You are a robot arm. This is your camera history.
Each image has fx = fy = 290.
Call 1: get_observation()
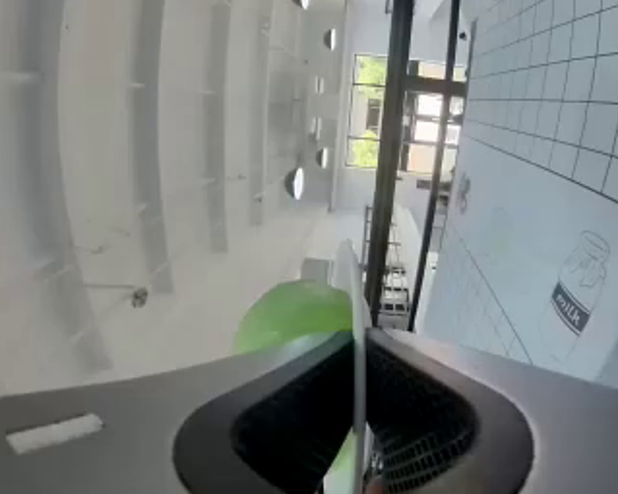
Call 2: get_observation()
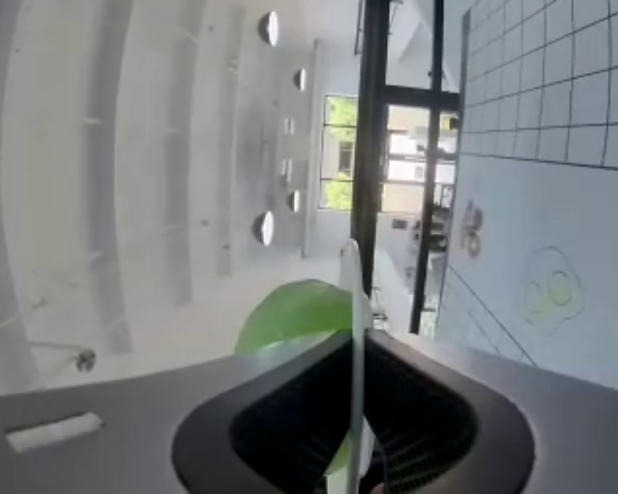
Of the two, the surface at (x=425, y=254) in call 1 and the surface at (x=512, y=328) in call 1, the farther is the surface at (x=425, y=254) in call 1.
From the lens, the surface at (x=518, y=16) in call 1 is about 40 cm away.
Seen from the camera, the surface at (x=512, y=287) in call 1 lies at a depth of 49 cm.
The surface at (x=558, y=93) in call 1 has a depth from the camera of 32 cm.
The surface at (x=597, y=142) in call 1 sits 25 cm from the camera.
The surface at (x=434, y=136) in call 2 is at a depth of 77 cm.
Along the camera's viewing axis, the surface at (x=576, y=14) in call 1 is 23 cm out.
